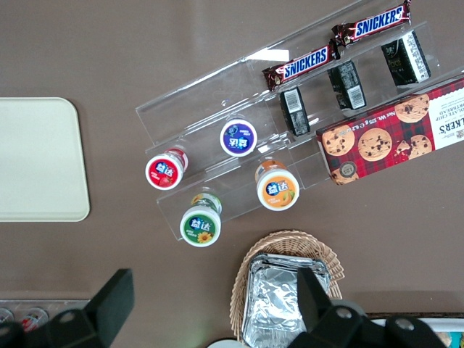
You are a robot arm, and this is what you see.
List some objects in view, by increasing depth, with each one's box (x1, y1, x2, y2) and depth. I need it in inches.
- small white round container: [255, 160, 299, 211]; 14.9 in
- small white round container: [220, 118, 257, 157]; 15.6 in
- small white round container: [180, 193, 222, 247]; 15.6 in
- small white round container: [145, 148, 188, 191]; 16.3 in
- Snickers chocolate bar: [328, 61, 366, 109]; 16.9 in
- Snickers chocolate bar: [280, 88, 310, 136]; 17.5 in
- Snickers chocolate bar: [262, 39, 340, 91]; 18.5 in
- silver foil package: [242, 254, 331, 348]; 21.7 in
- clear acrylic display rack: [136, 0, 441, 239]; 21.9 in
- woven wicker basket: [230, 231, 344, 341]; 23.5 in

